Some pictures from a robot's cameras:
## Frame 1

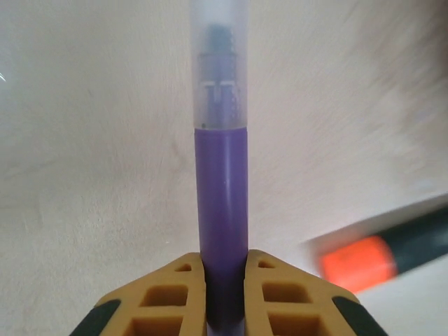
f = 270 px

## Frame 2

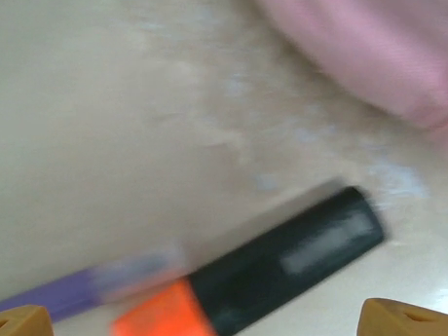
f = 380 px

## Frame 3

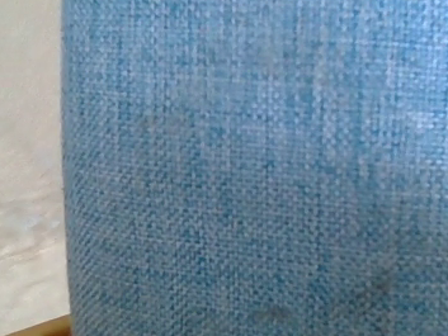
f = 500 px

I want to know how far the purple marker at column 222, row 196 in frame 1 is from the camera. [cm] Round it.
8 centimetres.
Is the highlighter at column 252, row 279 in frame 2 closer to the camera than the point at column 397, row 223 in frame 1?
Yes.
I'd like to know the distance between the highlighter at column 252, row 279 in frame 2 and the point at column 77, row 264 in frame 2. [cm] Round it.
7 centimetres.
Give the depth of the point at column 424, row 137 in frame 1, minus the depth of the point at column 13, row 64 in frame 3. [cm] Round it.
-6 centimetres.
